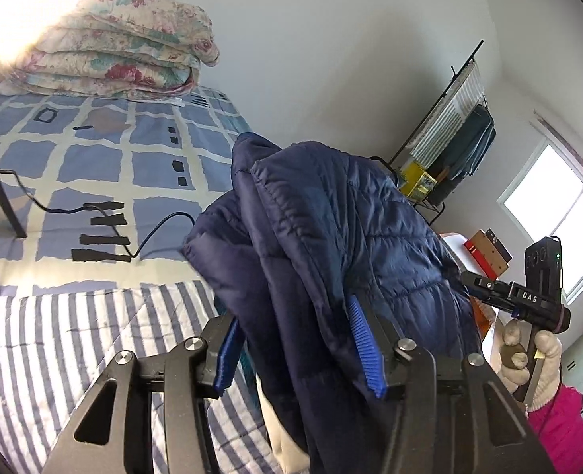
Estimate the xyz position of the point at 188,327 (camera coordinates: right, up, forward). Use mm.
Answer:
(-110, -95, 233)

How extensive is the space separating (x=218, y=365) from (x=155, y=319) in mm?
189

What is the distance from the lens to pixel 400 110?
1.544 metres

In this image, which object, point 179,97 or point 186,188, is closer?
point 186,188

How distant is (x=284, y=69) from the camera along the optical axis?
1017 millimetres

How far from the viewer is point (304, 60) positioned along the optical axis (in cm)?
100.4

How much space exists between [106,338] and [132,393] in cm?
18.0

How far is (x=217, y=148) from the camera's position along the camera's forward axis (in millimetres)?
543

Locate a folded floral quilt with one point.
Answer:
[114,63]

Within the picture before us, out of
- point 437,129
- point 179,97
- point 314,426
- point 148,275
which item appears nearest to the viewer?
point 314,426

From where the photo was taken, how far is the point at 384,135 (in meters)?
1.705

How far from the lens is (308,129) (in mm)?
1402

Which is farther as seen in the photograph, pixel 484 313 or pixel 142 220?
pixel 484 313

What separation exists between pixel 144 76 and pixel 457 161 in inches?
79.50

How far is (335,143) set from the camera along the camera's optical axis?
5.190ft

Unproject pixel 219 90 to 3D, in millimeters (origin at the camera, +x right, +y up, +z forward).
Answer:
(-335, 675, 963)

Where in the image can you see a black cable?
[153, 231]

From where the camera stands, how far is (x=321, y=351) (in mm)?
112

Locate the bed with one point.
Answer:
(59, 342)

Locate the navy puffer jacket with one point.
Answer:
(337, 238)

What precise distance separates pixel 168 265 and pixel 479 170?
3.122m
